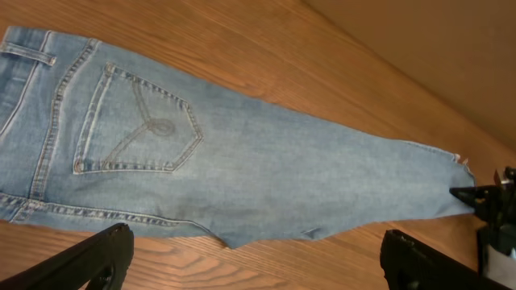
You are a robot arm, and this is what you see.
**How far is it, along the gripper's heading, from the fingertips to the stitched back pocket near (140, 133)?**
Approximately 0.266 metres

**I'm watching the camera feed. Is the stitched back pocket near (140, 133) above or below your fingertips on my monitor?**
Above

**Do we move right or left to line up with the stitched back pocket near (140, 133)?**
Left

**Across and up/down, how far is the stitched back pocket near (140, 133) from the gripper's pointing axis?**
Left by 0.166 metres / down by 0.074 metres

